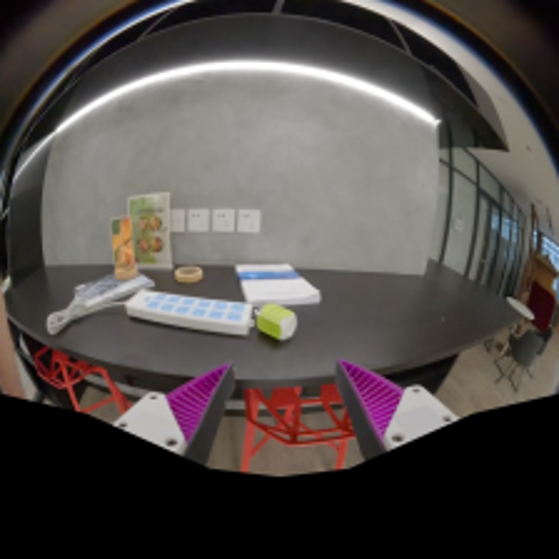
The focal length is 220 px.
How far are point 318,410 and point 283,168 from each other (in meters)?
1.518

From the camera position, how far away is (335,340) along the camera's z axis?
469 mm

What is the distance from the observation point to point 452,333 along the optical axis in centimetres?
48.7

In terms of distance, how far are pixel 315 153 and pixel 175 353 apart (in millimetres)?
843

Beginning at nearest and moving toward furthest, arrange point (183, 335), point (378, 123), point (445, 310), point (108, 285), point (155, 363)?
point (155, 363) → point (183, 335) → point (108, 285) → point (445, 310) → point (378, 123)

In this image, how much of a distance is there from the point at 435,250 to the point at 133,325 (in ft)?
13.515

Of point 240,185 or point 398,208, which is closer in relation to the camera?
point 240,185

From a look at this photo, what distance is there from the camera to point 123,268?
645 mm

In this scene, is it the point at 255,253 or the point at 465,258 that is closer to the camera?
the point at 255,253

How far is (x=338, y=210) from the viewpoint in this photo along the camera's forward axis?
0.872 metres

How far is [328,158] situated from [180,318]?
2.611ft

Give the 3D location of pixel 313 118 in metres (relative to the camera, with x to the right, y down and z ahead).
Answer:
(0.138, -0.665, 0.717)

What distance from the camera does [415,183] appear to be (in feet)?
2.820

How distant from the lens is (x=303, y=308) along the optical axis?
60.8cm

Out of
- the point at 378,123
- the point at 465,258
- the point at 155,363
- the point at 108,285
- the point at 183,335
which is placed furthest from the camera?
the point at 465,258

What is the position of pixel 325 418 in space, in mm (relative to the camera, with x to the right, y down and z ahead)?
(324, 986, 1294)

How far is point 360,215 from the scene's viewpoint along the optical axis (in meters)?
0.890

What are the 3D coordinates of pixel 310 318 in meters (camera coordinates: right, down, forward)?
(0.080, 0.102, 0.559)

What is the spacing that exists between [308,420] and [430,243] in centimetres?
137.0

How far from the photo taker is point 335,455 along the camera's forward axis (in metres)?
0.959

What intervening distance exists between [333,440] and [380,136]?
3.848ft

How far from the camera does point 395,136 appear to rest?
0.765 metres

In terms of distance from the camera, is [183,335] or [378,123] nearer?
[183,335]
